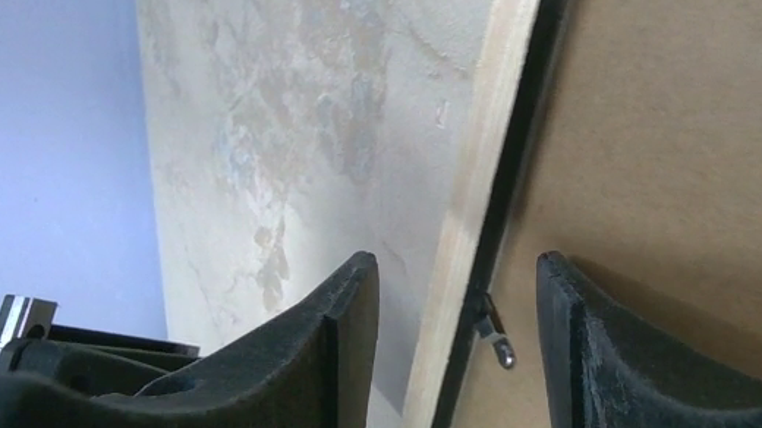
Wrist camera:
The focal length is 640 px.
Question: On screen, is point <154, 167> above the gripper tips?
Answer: Yes.

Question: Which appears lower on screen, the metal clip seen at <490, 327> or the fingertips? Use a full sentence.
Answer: In the 2D image, the metal clip seen at <490, 327> appears lower than the fingertips.

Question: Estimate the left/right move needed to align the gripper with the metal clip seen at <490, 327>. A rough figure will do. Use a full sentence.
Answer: The left/right displacement of the metal clip seen at <490, 327> relative to the tool tip is 9mm to the right.

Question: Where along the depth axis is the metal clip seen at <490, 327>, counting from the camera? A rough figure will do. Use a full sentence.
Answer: The distance from the camera to the metal clip seen at <490, 327> is 174mm.

